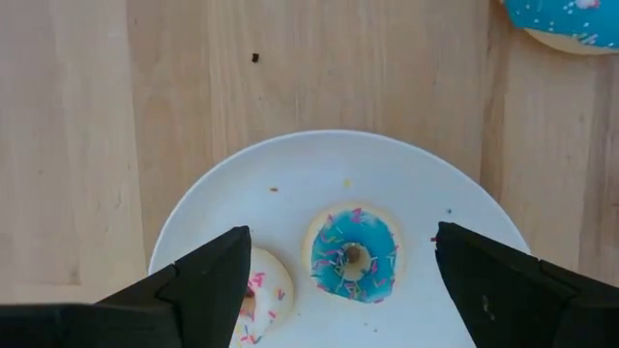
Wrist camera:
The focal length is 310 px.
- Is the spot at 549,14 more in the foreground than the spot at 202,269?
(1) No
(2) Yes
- 1
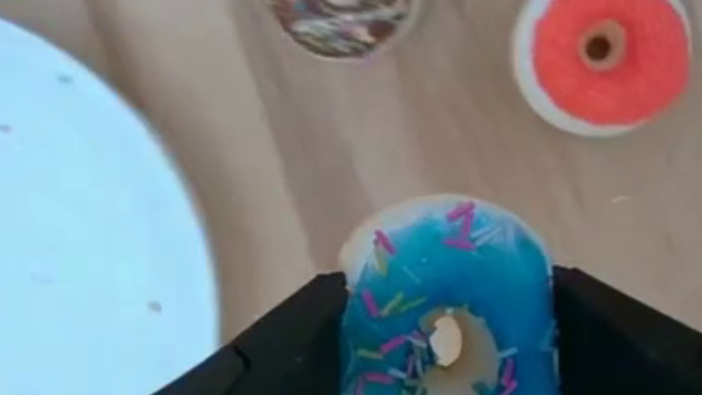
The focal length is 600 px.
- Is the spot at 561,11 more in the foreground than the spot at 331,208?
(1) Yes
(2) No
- 1
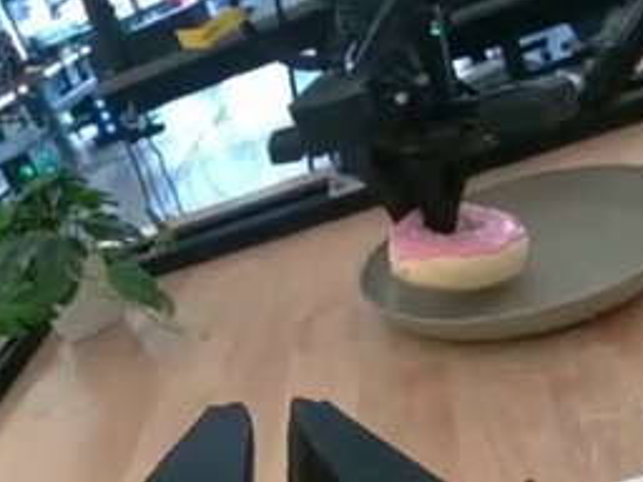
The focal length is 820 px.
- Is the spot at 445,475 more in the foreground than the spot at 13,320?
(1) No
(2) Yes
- 2
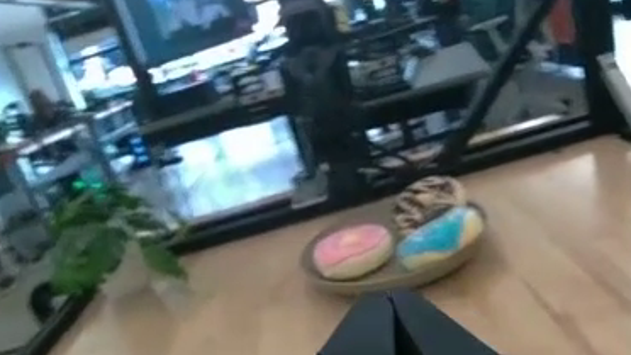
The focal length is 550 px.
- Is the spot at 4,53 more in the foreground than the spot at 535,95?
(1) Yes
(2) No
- 2
